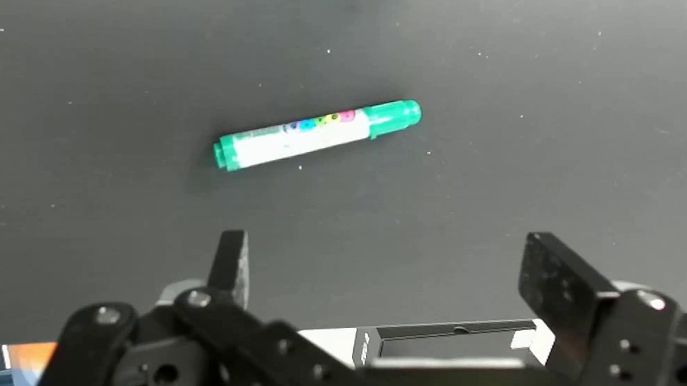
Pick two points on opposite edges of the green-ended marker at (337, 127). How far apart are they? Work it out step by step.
Real span: about 12.3 cm
Endpoints: (215, 156), (419, 109)
Span in the image = sqrt((419 - 215)^2 + (156 - 109)^2) = 209 px
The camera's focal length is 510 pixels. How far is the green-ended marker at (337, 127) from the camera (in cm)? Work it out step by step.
Depth = focal length * real span / span in the image = 510 * 12.3 / 209 = 30.0 cm
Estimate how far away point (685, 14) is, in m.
0.32
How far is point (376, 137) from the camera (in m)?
0.31
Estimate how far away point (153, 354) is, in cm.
11.1
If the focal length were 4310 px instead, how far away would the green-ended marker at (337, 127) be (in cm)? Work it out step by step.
Depth = focal length * real span / span in the image = 4310 * 12.3 / 209 = 253.7 cm
